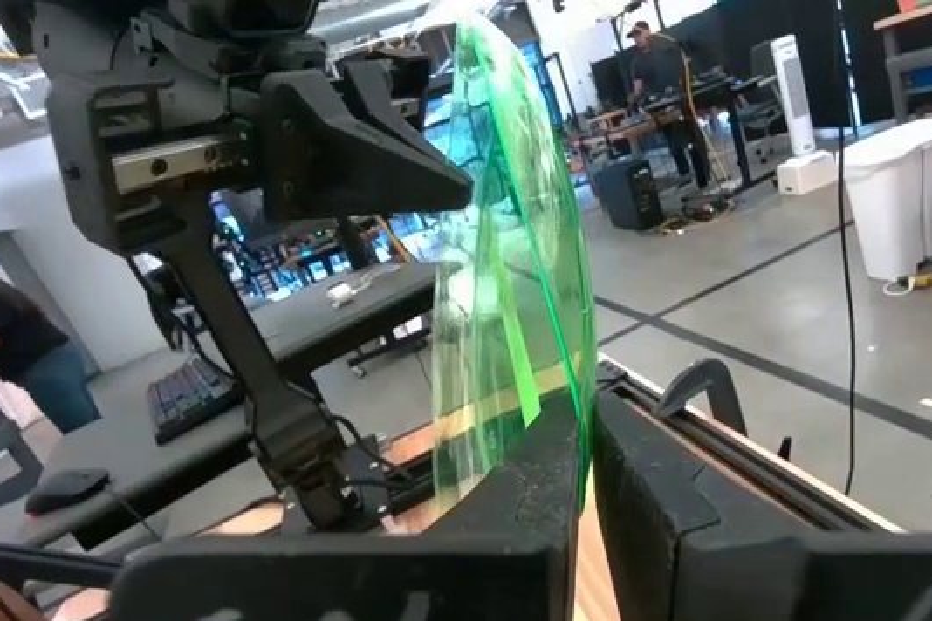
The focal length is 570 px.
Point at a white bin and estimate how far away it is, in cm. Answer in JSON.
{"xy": [897, 159], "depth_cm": 236.8}
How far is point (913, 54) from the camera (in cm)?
395.9
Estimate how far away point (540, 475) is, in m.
0.072
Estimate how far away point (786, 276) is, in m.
3.044
